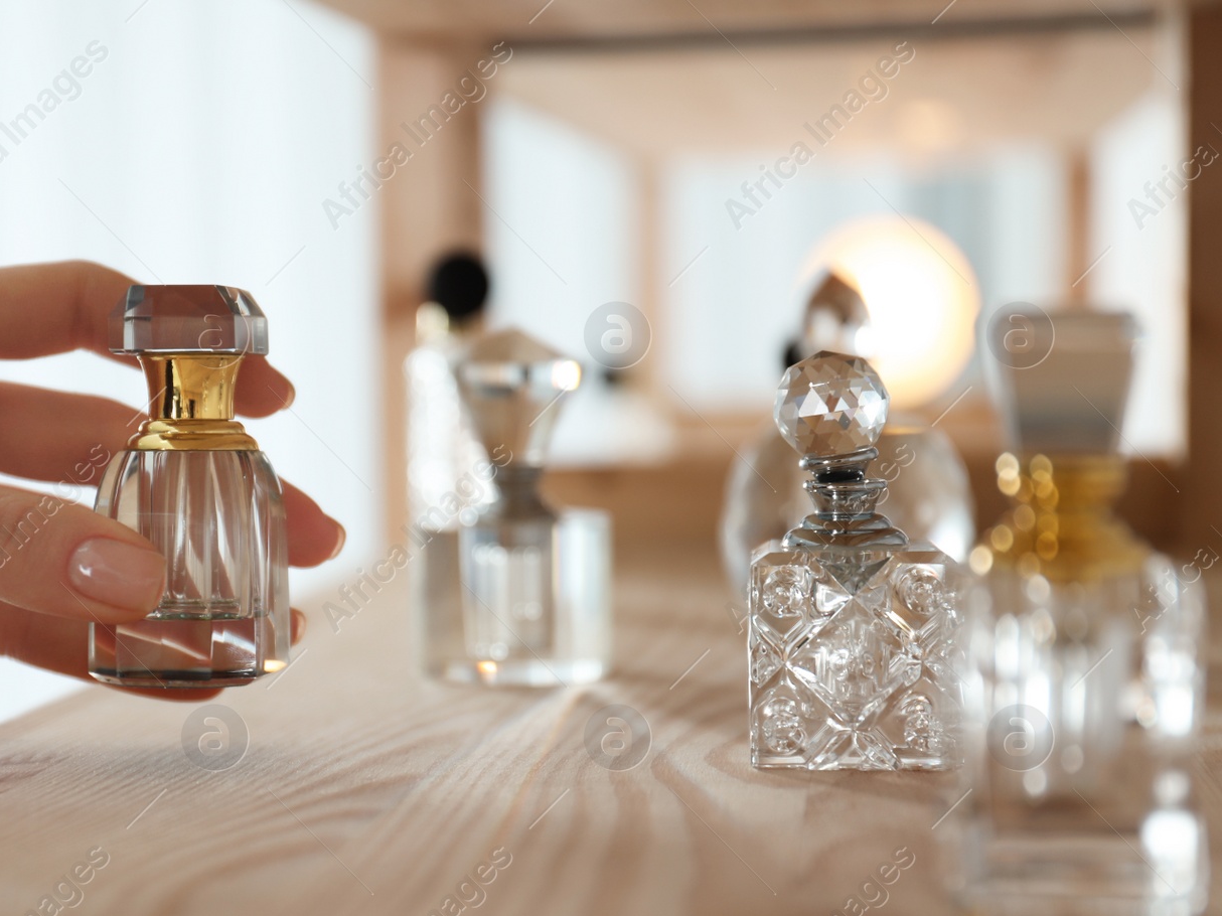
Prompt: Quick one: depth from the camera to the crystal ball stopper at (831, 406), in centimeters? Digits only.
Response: 37

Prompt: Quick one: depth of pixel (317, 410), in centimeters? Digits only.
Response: 102

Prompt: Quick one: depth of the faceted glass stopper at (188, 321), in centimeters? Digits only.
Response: 39

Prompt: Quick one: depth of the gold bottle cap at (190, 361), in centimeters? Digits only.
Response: 40

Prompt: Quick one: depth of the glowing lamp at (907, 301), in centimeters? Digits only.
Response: 117

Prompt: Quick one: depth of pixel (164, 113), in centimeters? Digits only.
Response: 96

